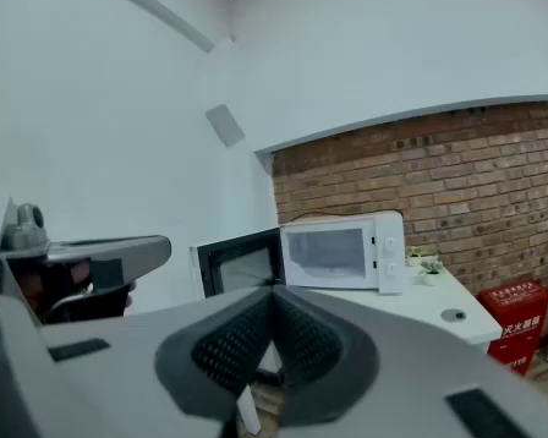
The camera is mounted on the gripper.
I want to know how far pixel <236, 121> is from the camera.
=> 90.7 centimetres
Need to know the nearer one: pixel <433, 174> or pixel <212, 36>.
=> pixel <433, 174>
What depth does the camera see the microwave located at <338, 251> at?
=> 88.3 centimetres
